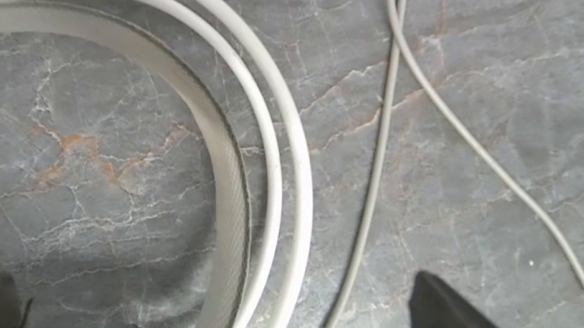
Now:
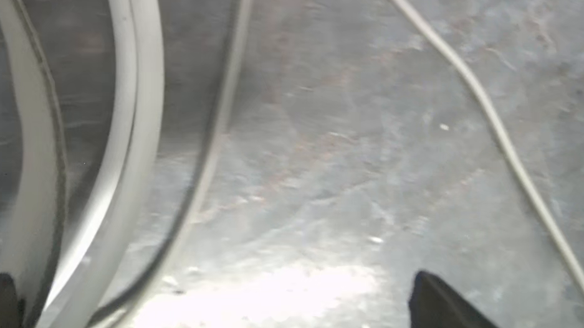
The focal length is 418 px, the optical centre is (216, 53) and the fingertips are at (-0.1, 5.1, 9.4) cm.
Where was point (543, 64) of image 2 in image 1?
out of view
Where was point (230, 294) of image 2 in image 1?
out of view
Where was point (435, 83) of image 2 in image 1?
[523, 228]
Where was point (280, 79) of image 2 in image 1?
[403, 217]
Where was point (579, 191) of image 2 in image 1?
out of view
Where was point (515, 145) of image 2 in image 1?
out of view
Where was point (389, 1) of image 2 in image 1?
[484, 163]
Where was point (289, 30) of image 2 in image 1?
[409, 181]
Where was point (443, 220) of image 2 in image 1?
out of view
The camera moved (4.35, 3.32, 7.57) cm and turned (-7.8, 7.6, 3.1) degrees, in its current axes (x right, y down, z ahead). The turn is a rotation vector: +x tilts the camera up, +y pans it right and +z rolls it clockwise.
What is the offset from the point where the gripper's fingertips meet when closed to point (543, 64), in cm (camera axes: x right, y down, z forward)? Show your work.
Match in image 1: out of view, so can't triangulate
Depth by eye ~ 17.2 cm
Right of the camera = (x - centre x) * depth / focal length = (543 - 216) * 17.2 / 418 = 13.5 cm
Down from the camera = (y - centre y) * depth / focal length = (64 - 53) * 17.2 / 418 = 0.5 cm
From the fingertips = (right, down, depth) - fingertips = (13.5, 0.5, 17.2) - (-0.1, 5.1, 9.4) = (13.6, -4.6, 7.8) cm
If I closed now, would that point be between the fingertips? no
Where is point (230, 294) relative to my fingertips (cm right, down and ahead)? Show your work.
Match in image 1: out of view, so can't triangulate
Depth by eye ~ 14.6 cm
Right of the camera ~ 0.5 cm
Down from the camera ~ 7.9 cm
From the fingertips = (right, down, depth) - fingertips = (0.5, 7.9, 14.6) - (-0.1, 5.1, 9.4) = (0.6, 2.8, 5.2) cm
If I closed now, would that point be between the fingertips? no
